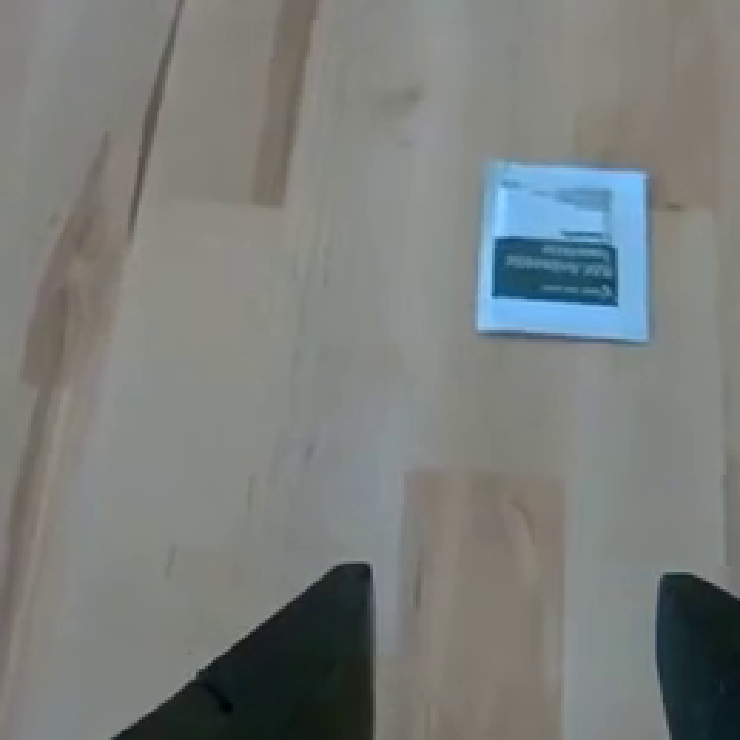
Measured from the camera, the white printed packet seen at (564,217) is 28 cm away.
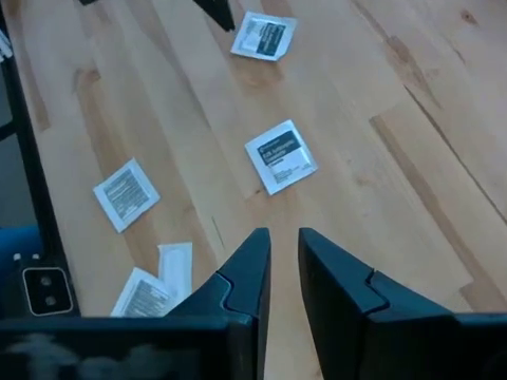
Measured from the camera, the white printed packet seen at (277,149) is 32 cm away.
